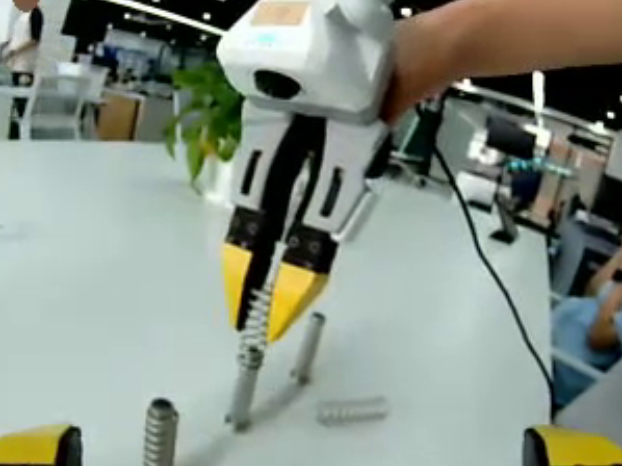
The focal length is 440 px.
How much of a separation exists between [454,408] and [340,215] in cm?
22.3

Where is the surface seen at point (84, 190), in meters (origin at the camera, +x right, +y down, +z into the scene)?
(-0.379, -0.074, 0.666)

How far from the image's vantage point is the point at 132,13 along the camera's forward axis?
17.997 feet

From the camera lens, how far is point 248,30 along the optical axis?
0.582 ft

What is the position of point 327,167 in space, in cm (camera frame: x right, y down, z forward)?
(0.9, -3.4, 22.6)

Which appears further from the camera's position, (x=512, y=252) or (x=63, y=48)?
(x=63, y=48)

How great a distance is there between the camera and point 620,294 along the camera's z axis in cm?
90.3

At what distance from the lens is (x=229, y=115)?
0.69 metres

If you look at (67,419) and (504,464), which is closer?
(67,419)

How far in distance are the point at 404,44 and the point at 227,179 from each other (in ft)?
1.87

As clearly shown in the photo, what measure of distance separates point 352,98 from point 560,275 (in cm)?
294.7

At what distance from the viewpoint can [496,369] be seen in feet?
1.40

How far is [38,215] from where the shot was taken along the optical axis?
1.657 feet

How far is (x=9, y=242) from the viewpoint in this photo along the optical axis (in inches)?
15.91

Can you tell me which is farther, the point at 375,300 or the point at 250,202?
the point at 375,300

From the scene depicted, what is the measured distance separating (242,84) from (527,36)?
0.18 metres

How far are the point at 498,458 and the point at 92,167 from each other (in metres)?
0.87

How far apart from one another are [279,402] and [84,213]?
0.42 meters

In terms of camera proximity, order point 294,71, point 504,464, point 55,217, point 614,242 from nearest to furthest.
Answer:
point 294,71 → point 504,464 → point 55,217 → point 614,242

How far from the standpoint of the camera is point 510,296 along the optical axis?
0.70 meters

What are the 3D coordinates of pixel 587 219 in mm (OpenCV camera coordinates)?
(2103, -115, 2868)

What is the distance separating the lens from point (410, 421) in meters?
0.31

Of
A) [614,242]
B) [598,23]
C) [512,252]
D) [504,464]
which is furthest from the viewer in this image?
[614,242]
